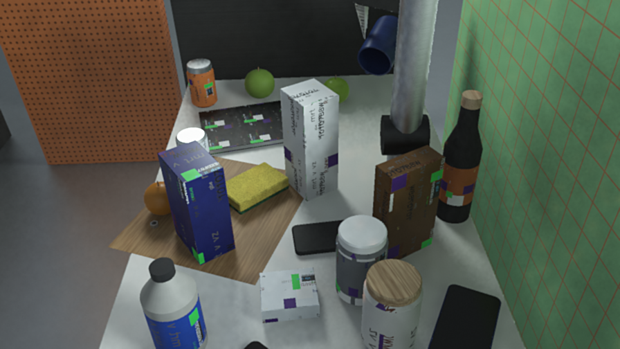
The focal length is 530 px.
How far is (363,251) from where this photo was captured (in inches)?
27.44

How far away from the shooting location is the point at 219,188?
2.565 feet

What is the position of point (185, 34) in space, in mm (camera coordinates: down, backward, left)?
(-341, -1282, 304)

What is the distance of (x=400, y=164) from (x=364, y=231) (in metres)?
0.111

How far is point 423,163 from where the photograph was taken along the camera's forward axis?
2.451ft

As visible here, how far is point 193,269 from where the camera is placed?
32.70 inches

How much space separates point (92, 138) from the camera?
2116 mm

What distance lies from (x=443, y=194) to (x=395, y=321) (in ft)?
0.986

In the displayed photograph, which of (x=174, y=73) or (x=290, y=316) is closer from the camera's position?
(x=290, y=316)

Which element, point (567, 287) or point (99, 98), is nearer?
point (567, 287)

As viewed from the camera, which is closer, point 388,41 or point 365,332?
point 365,332

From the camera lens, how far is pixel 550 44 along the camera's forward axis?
32.94 inches

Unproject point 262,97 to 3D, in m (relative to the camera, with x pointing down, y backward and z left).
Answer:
(-0.183, -1.252, 0.113)

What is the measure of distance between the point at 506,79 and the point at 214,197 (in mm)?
613

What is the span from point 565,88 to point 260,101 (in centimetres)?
68.9

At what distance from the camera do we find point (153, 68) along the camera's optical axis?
1943mm

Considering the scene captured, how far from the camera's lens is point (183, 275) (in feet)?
2.170
